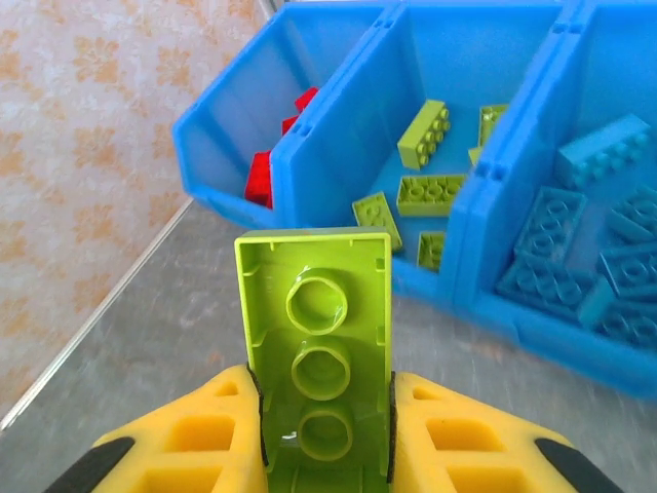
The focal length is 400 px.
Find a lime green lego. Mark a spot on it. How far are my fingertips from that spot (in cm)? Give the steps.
Where the fingertips would meet: at (334, 394), depth ≈ 9.3 cm
Lime green lego: at (423, 136), depth ≈ 37.9 cm
Ahead = object depth - fingertip depth = 37.9 - 9.3 = 28.6 cm
Right of the fingertips ≈ 8.6 cm
Down from the fingertips ≈ -13.6 cm
Total distance = √(ahead² + right² + down²) = √(28.6² + 8.6² + (-13.6)²) = 32.8 cm
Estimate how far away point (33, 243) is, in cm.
45.0
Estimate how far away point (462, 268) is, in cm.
24.9
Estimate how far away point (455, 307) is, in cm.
27.0
